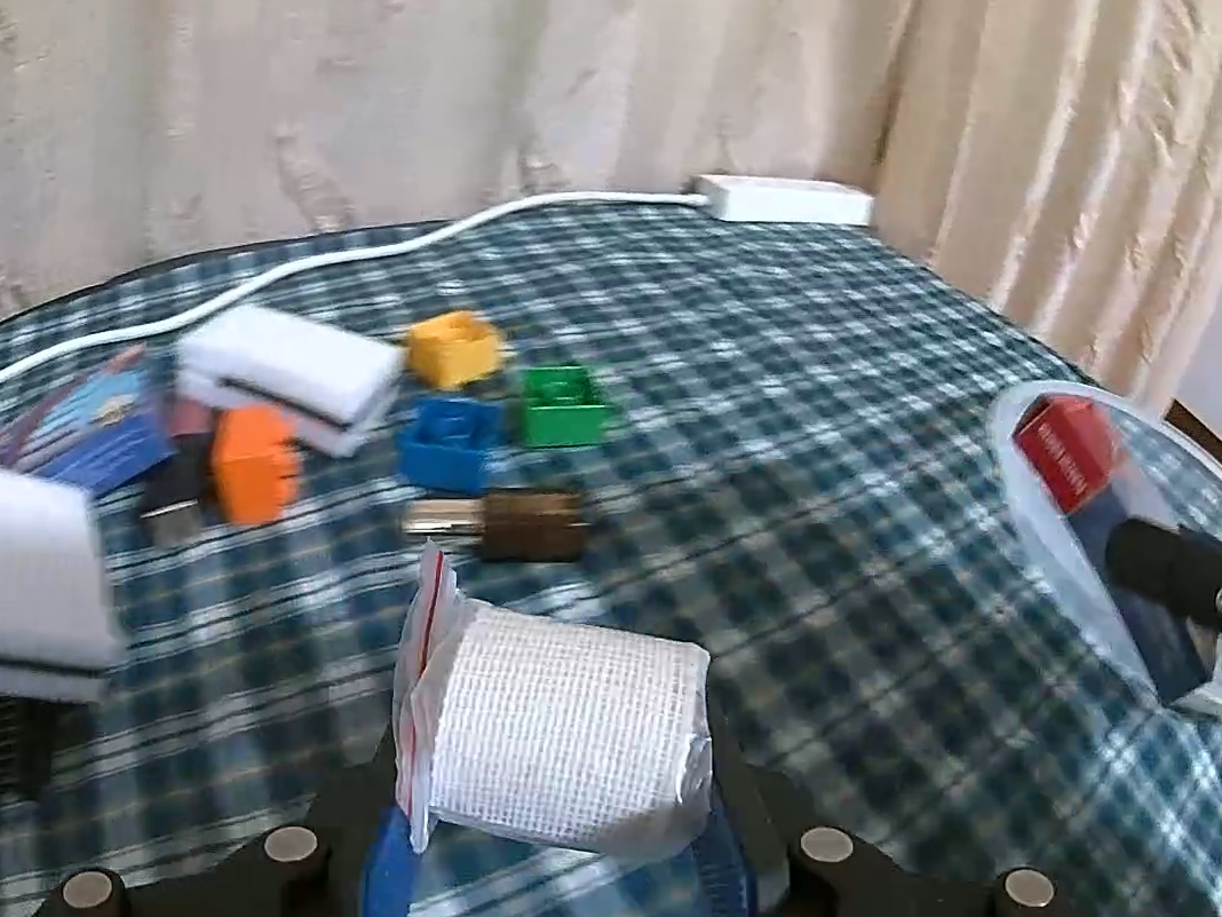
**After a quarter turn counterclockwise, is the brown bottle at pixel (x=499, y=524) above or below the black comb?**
above

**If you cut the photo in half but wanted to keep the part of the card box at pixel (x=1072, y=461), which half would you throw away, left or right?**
left

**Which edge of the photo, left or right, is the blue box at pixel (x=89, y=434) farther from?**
right

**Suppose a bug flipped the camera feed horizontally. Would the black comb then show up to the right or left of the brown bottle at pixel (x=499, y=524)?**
right

